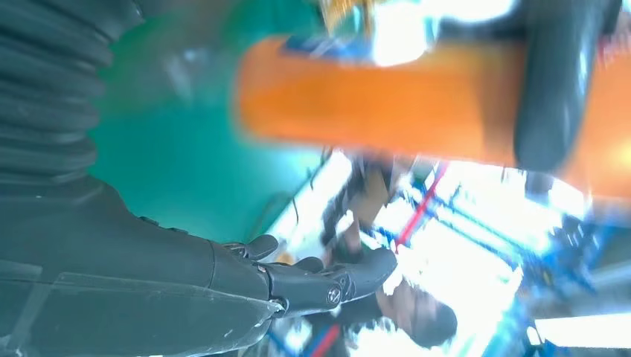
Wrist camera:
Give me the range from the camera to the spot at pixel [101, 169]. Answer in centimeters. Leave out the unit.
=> 38.1
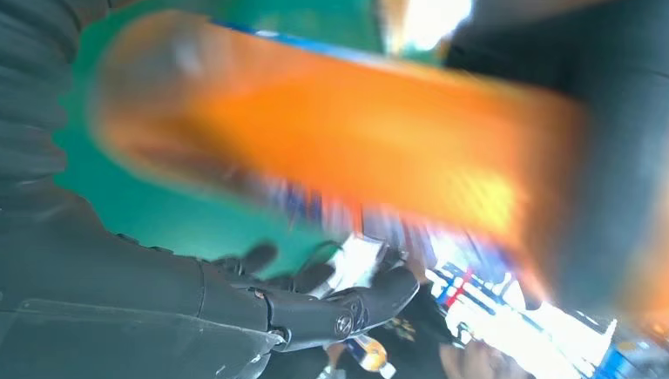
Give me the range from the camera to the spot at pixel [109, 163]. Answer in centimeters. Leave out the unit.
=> 32.3
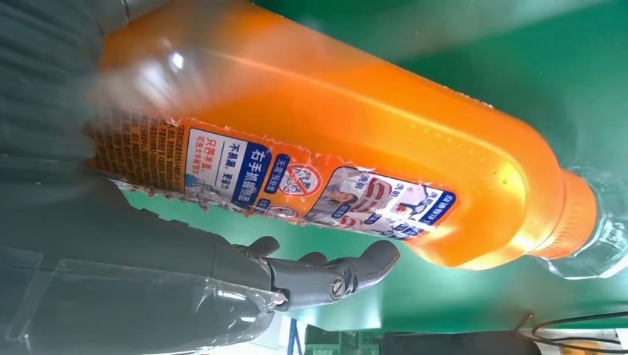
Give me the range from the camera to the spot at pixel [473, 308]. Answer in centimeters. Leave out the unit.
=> 45.4
